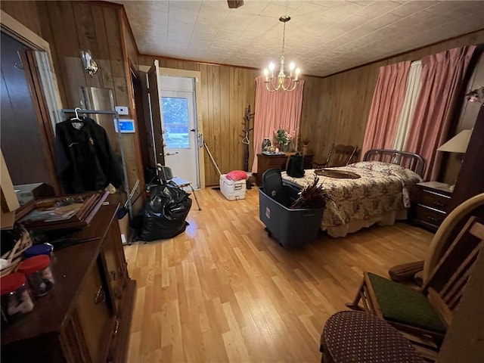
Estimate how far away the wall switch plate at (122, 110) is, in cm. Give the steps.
Edges: (115, 110), (128, 110)
True size ≈ 14.4 cm
Apparent size = 128 − 115 = 13 px
Focal length ≈ 200 px
Distance from the camera = focal length × true size / apparent size = 200 × 14.4 / 13 = 221.5 cm
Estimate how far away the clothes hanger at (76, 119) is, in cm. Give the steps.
Edges: (75, 108), (78, 130)
True size ≈ 19.8 cm
Apparent size = √((78 − 75)² + (130 − 108)²) = 22 px
Distance from the camera = focal length × true size / apparent size = 200 × 19.8 / 22 = 180.0 cm
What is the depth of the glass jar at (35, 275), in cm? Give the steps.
Edges: (35, 255), (35, 296)
True size ≈ 12.9 cm
Apparent size = 296 − 255 = 41 px
Distance from the camera = focal length × true size / apparent size = 200 × 12.9 / 41 = 62.9 cm
